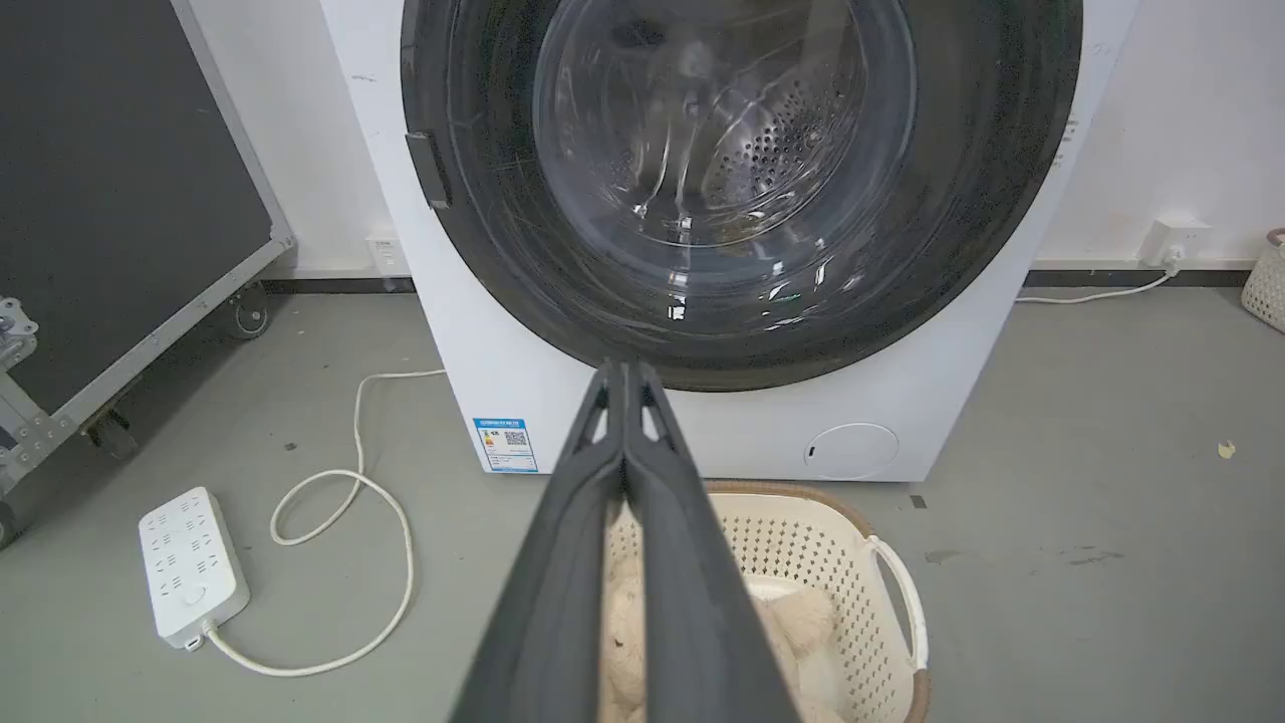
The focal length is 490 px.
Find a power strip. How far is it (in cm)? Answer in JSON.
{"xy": [198, 588], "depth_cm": 59.1}
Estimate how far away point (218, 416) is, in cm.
90.0
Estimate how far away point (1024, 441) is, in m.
0.739
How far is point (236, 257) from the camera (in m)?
0.990
